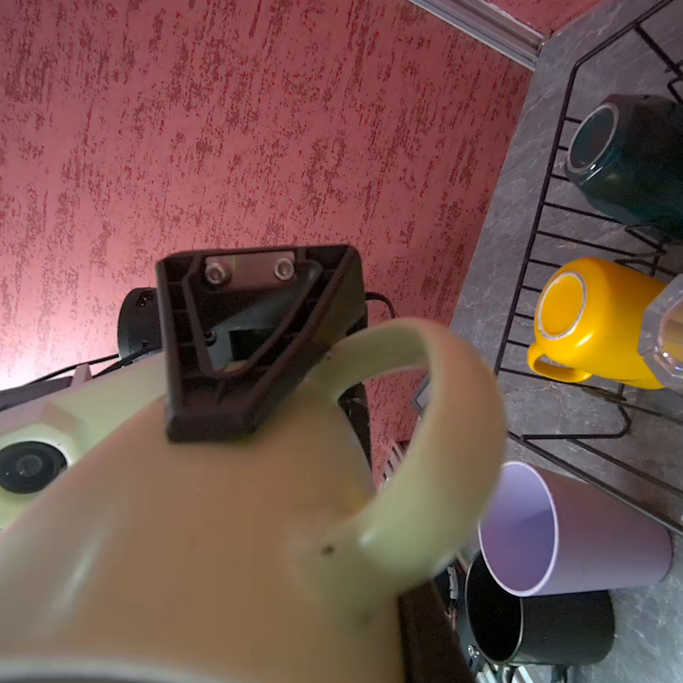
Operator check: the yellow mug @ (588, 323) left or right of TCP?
right
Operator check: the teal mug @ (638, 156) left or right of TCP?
right
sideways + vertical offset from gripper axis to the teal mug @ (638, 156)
right 18.4 cm, then up 7.2 cm
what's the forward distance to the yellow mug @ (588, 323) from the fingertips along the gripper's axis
about 19.9 cm
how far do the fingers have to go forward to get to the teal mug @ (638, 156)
about 23.9 cm
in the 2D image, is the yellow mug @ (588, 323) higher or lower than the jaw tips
higher
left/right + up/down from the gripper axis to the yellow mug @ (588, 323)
right 15.4 cm, then down 2.6 cm
